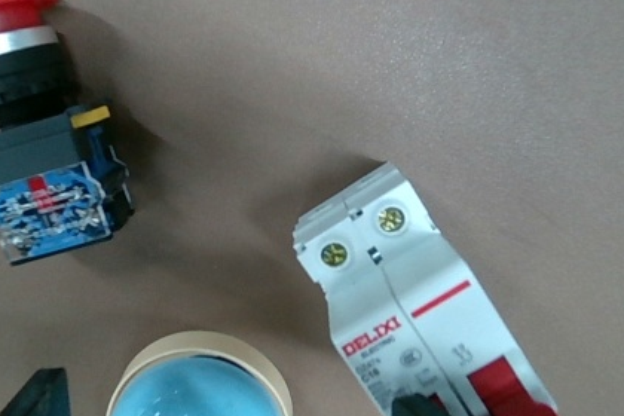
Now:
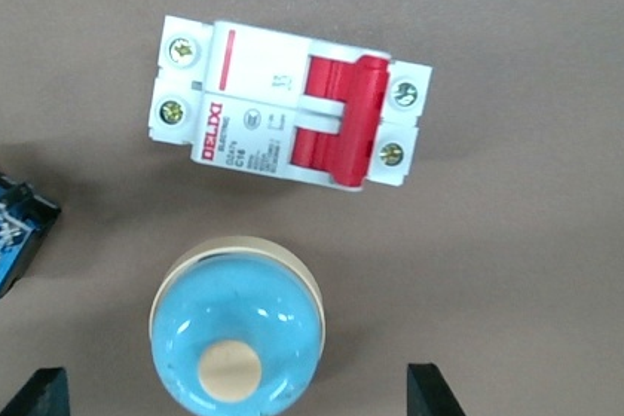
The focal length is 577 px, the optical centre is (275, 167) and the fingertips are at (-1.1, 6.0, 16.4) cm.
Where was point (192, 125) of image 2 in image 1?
[339, 277]
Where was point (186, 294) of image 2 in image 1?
[182, 381]
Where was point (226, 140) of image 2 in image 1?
[374, 353]
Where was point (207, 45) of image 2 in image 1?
[415, 235]
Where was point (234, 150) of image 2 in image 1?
[371, 365]
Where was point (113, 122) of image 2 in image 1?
[250, 178]
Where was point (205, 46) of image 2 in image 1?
[412, 235]
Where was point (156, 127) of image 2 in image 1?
[310, 252]
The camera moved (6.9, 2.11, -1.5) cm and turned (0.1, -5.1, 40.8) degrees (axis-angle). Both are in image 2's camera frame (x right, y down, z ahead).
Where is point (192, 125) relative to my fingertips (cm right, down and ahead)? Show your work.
In image 1: (339, 277)
Lens distortion: small
With the camera's turn undone = (339, 277) rotated by (-0.1, 5.1, -40.8) degrees = (446, 192)
Parallax in x = 446 - 192 = 254 px
Pixels from centre = 446 - 275 = 171 px
Depth = (focal length × move right - pixels from centre × move ahead) / parallax = (577 × 6.9 - 171 × (-1.5)) / 254 = (3981.3 - (-256.5)) / 254 = 4237.8 / 254 = 16.7 cm
Right of the camera = (x - centre x) × depth / focal length = (192 - 275) × 16.7 / 577 = -2.4 cm
Down from the camera = (y - centre y) × depth / focal length = (125 - 167) × 16.7 / 577 = -1.2 cm
From the fingertips = (right, down, depth) - fingertips = (-2.4, -1.2, 16.7) - (-1.1, 6.0, 16.4) = (-1.3, -7.2, 0.3) cm
Would closing now pinch that exact spot? no
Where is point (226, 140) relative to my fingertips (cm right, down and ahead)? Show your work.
In image 1: (374, 353)
Lens distortion: small
With the camera's turn undone = (374, 353) rotated by (-0.1, 5.1, -40.8) degrees = (525, 228)
Parallax in x = 525 - 226 = 299 px
Pixels from centre = 525 - 275 = 250 px
Depth = (focal length × move right - pixels from centre × move ahead) / parallax = (577 × 6.9 - 250 × (-1.5)) / 299 = (3981.3 - (-375)) / 299 = 4356.3 / 299 = 14.6 cm
Right of the camera = (x - centre x) × depth / focal length = (226 - 275) × 14.6 / 577 = -1.2 cm
Down from the camera = (y - centre y) × depth / focal length = (140 - 167) × 14.6 / 577 = -0.7 cm
From the fingertips = (right, down, depth) - fingertips = (-1.2, -0.7, 14.6) - (-1.1, 6.0, 16.4) = (-0.1, -6.7, -1.8) cm
Would closing now pinch that exact spot? no
